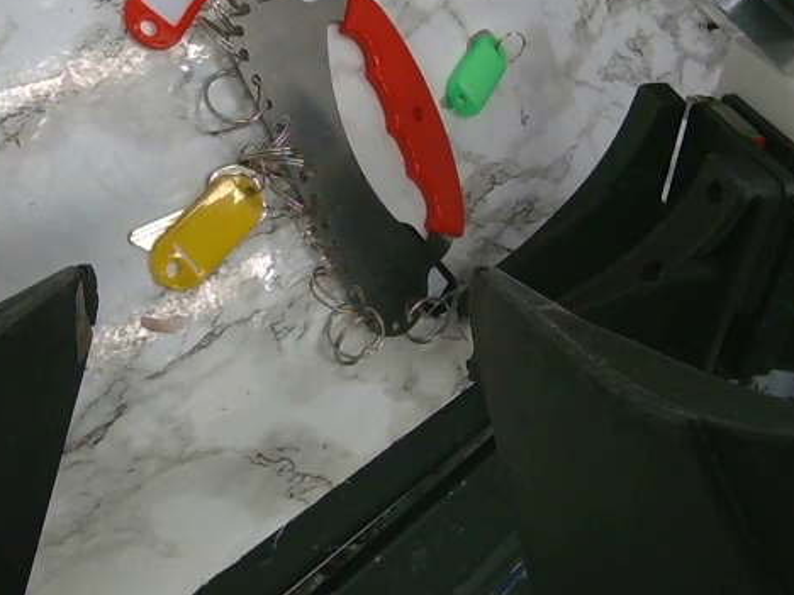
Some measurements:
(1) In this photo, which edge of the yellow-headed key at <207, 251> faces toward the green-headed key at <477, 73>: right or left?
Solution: Right.
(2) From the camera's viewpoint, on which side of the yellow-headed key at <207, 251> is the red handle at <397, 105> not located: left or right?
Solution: Left.
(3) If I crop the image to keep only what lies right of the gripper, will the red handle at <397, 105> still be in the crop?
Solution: Yes.
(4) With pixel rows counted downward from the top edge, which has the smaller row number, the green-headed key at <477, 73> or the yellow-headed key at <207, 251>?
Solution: The green-headed key.
